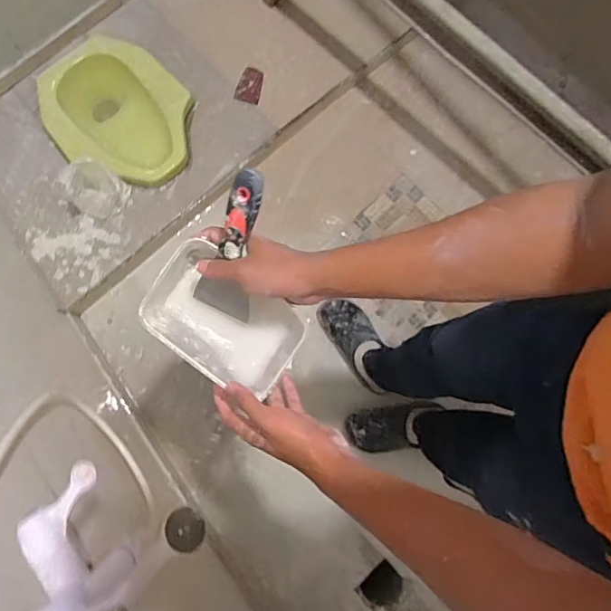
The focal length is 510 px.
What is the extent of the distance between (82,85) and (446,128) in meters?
1.040

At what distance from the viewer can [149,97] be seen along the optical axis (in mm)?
1269

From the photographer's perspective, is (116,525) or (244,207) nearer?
(244,207)

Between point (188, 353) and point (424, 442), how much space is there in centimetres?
87.9

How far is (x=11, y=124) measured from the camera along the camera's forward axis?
1.253 metres

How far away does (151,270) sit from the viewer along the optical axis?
1300 millimetres

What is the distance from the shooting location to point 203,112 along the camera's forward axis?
1303 mm

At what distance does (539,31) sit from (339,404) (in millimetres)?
1275

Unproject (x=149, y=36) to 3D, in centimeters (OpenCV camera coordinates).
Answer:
(-43.6, -75.4, 129.6)

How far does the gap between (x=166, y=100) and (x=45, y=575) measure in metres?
1.164

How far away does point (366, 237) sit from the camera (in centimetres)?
142.3

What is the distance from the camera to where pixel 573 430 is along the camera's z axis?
602 millimetres

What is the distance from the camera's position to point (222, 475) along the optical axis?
1306mm

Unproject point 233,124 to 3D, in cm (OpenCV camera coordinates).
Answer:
(-20.1, -50.3, 133.5)

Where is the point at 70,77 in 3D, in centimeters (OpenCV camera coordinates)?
(-64.4, -62.6, 124.9)

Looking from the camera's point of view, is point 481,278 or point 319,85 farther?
point 319,85

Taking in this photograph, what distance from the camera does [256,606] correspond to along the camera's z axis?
126.5cm

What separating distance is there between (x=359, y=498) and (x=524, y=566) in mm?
131

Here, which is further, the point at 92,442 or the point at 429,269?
the point at 92,442

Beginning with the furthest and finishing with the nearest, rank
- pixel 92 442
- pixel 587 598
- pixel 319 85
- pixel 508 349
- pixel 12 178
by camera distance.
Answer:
pixel 319 85, pixel 12 178, pixel 92 442, pixel 508 349, pixel 587 598

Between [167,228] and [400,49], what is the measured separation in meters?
0.837

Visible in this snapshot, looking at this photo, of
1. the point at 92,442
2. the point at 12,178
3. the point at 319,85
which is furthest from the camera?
the point at 319,85

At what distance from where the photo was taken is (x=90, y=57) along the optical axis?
48.37 inches
